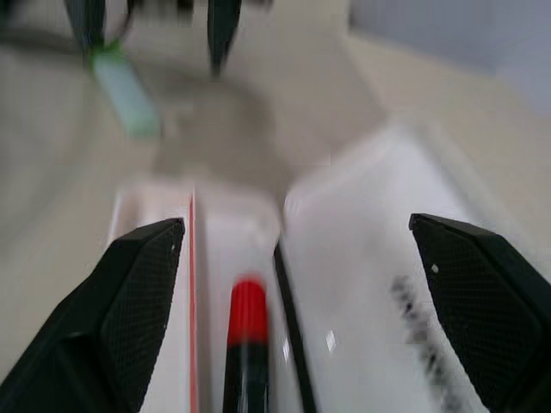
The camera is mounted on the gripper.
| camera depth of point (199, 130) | 0.276 m |
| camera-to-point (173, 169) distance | 0.239 m |
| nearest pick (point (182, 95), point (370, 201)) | Point (370, 201) |
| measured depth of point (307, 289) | 0.187 m |
